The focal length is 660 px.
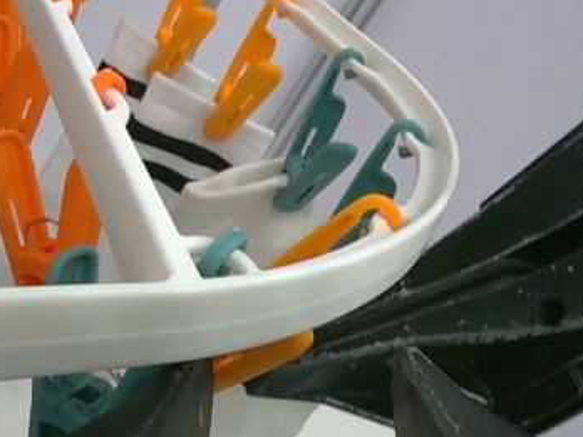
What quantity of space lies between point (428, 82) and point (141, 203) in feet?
2.657

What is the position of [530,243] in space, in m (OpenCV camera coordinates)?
(0.065, 0.007, 0.177)

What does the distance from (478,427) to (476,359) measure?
0.104 m

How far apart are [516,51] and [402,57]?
0.509ft

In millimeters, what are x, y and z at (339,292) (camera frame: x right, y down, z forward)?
(10, 15, 135)

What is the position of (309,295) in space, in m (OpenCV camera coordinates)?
(0.003, 0.015, 0.128)

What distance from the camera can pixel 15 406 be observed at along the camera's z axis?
0.540 meters

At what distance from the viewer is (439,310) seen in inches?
6.79

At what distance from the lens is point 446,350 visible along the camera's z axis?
18.2cm

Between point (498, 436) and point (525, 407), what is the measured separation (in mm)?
113

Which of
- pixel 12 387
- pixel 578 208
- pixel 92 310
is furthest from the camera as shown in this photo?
pixel 12 387

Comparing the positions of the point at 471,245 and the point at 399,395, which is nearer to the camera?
the point at 399,395

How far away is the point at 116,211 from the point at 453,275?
3.66 inches

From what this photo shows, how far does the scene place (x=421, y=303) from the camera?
0.175 meters

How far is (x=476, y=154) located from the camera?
854 millimetres

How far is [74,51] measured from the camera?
16.3 centimetres

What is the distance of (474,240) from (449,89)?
730 mm

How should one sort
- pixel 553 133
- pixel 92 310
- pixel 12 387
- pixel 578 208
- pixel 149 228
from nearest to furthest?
pixel 92 310 → pixel 149 228 → pixel 578 208 → pixel 12 387 → pixel 553 133

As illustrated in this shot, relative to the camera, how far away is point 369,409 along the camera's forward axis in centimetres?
19.2

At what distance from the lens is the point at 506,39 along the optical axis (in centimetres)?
82.5

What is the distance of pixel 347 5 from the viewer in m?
0.927

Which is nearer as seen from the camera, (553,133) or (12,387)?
(12,387)

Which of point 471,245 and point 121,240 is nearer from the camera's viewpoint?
point 121,240
